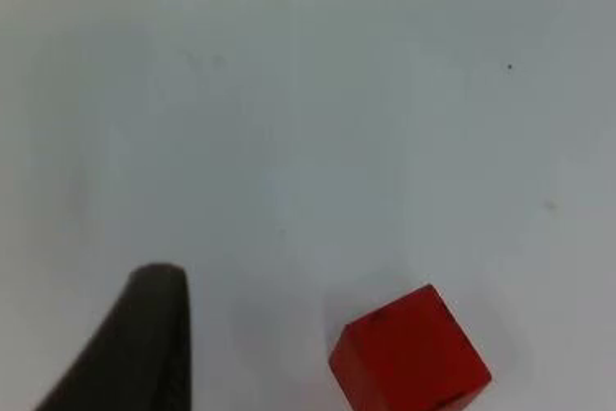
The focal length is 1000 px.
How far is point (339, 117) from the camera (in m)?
0.587
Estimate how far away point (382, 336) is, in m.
0.456
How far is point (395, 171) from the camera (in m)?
0.569
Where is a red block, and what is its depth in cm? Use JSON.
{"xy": [407, 359], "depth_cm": 45.1}
